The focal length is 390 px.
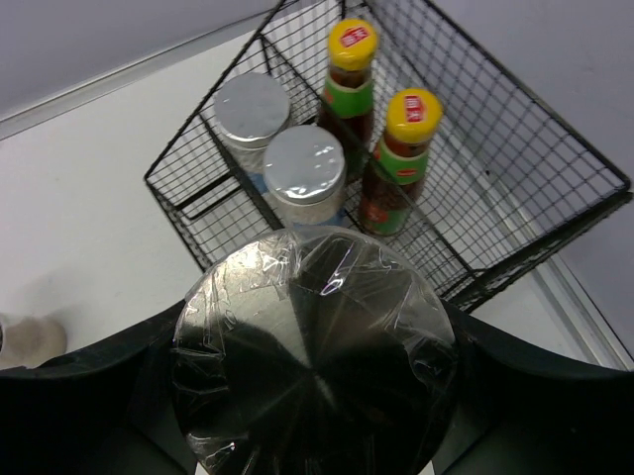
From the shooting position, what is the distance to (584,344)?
403 mm

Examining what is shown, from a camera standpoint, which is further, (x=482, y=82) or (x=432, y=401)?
(x=482, y=82)

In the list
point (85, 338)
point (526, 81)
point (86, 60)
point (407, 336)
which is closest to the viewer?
point (407, 336)

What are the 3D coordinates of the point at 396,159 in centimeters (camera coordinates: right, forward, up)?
(5.5, 25.9, 5.1)

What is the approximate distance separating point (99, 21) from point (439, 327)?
0.566m

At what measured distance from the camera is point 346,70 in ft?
0.846

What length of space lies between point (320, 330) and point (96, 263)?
1.468 ft

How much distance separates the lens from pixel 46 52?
0.482m

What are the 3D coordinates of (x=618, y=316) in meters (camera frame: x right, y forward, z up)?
(0.323, 0.408, -0.085)

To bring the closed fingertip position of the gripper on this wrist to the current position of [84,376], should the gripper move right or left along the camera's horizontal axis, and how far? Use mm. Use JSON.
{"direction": "left", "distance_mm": 20}

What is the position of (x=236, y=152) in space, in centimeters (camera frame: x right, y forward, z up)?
(-5.9, 29.7, 6.3)

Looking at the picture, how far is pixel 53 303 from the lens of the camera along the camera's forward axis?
438 mm

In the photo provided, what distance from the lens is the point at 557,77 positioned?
0.350 m

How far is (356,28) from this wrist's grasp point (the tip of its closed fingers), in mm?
186

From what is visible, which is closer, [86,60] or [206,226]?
[206,226]

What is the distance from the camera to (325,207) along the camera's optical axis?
0.937 feet

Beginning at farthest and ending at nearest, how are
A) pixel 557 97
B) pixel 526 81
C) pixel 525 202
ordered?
pixel 525 202 → pixel 526 81 → pixel 557 97

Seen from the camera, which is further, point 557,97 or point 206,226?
point 206,226

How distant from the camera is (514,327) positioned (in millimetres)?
406

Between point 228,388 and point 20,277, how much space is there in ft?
1.723

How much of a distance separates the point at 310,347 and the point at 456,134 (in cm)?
47.1

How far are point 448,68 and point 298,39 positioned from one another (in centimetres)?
20.3

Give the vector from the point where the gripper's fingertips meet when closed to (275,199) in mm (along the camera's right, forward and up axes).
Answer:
(-27, 132, 47)

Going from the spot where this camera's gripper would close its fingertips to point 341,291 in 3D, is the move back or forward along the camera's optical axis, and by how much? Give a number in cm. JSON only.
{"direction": "back", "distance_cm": 6.5}

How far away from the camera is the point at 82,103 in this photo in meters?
0.522

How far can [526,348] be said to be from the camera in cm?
7.6

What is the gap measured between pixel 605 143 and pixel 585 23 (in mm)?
101
